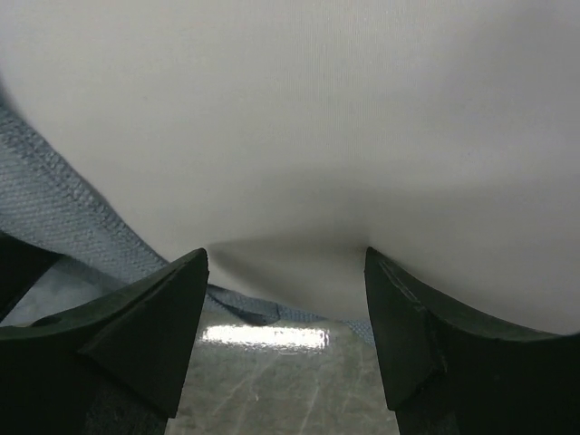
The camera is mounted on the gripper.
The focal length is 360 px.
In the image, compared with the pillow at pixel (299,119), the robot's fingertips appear lower.
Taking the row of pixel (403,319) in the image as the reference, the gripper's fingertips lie above it.
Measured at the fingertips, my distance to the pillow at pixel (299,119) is 61 mm.
